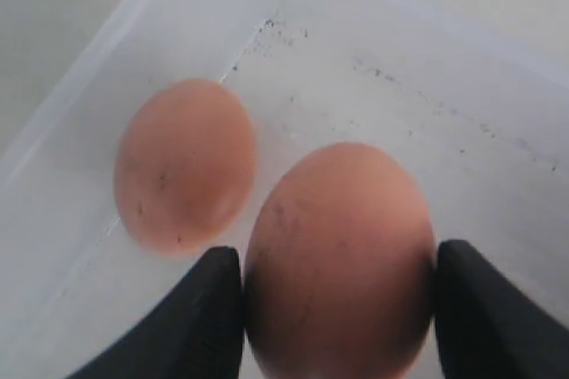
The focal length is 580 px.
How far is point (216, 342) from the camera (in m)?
0.094
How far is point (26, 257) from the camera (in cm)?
22.5
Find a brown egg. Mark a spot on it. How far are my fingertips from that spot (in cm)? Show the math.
Where the fingertips would meet: at (337, 290), depth ≈ 12.0 cm
Brown egg: at (340, 260), depth ≈ 10.4 cm
Forward = object depth - fingertip depth = 10.4 - 12.0 = -1.6 cm
Right of the fingertips ≈ 0.0 cm
Down from the fingertips ≈ -1.0 cm
Total distance = sqrt(forward^2 + right^2 + down^2) = sqrt((-1.6)^2 + 0.0^2 + (-1.0)^2) = 1.9 cm
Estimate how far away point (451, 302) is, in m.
0.105
